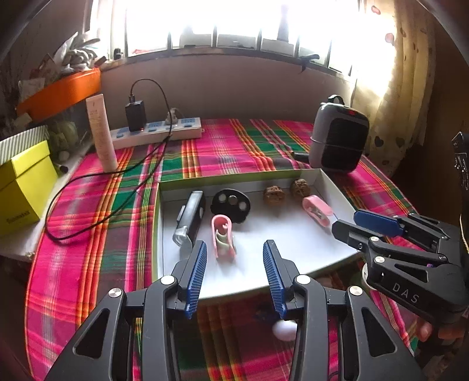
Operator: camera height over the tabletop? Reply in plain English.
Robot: It's 6.8 inches up.
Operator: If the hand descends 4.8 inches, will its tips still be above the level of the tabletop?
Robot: no
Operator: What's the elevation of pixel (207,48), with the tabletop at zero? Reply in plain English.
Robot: It's 8.4 inches up.
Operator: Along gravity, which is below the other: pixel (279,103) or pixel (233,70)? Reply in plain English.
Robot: It's pixel (279,103).
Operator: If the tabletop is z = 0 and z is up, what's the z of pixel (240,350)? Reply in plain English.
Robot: Its height is 0.0 inches.
